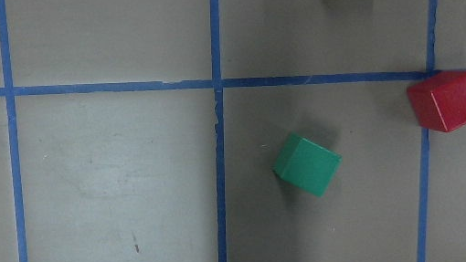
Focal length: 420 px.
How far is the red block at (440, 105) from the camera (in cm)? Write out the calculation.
Physical span ≈ 6.5 cm
Endpoints: (440, 73), (440, 131)
Span in pixels = 131 − 73 = 58 px
Depth = focal length × physical span ÷ span in pixels = 420 × 6.5 ÷ 58 = 47.1 cm
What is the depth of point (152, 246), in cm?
50.8
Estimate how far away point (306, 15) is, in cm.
47.1
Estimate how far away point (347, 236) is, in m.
0.506
